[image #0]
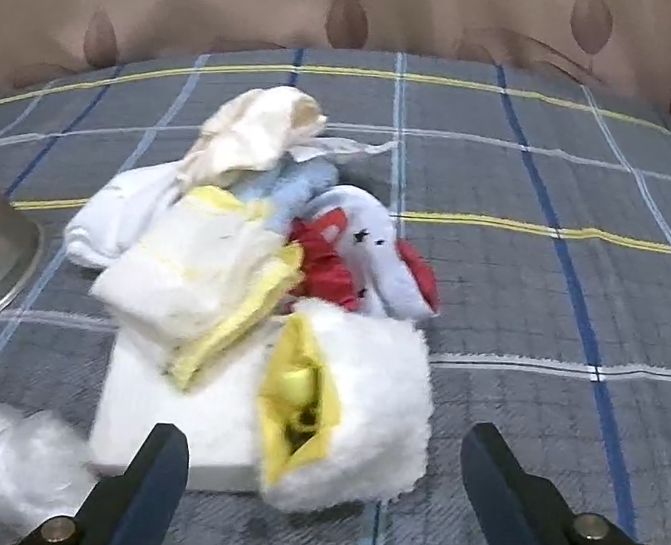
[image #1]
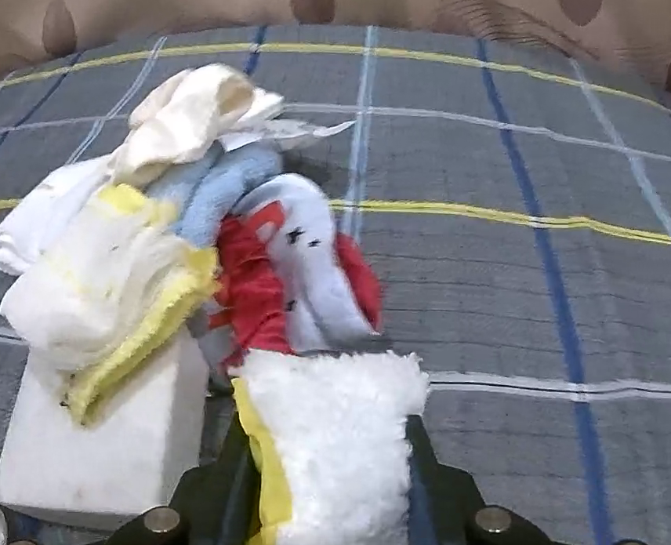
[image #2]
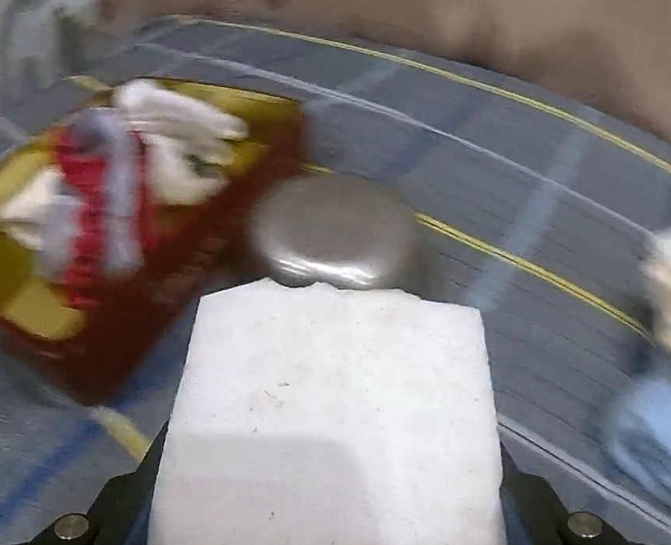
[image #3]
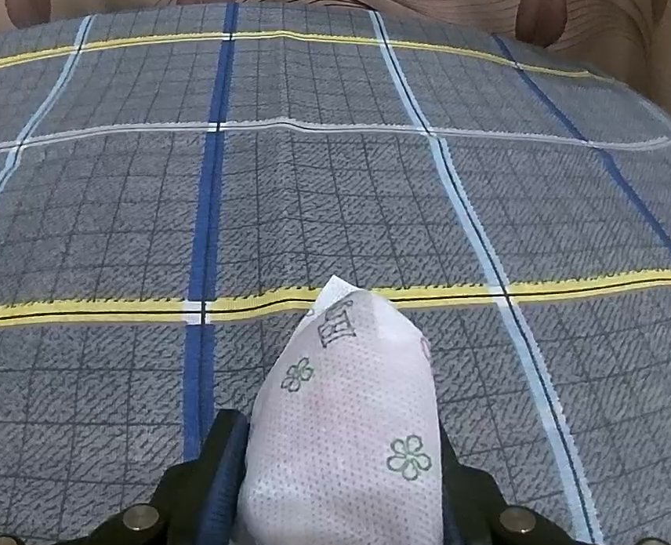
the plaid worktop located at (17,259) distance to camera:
155 millimetres.
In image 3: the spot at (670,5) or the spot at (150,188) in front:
The spot at (150,188).
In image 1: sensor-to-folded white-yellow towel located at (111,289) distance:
140 millimetres.
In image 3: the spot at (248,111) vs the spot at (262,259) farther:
The spot at (248,111).
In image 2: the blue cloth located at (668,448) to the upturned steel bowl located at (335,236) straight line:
191 millimetres.
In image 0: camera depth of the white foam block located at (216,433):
157 millimetres.
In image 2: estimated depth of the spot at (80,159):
246 millimetres.
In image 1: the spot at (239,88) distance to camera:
204 millimetres.
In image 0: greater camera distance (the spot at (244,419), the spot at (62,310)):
The spot at (62,310).
